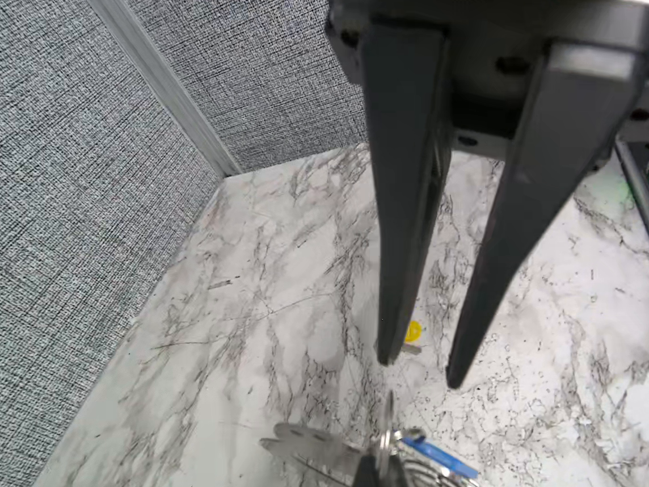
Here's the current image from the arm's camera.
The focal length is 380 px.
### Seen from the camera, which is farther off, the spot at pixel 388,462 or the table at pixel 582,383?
the table at pixel 582,383

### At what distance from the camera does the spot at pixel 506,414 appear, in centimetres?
approx. 29.5 centimetres

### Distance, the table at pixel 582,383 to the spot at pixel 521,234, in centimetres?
approx. 28.0 centimetres

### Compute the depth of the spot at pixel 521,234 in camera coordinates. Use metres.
approx. 0.083 metres

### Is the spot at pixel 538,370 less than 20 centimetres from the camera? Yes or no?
no

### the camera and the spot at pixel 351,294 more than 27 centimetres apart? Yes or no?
yes

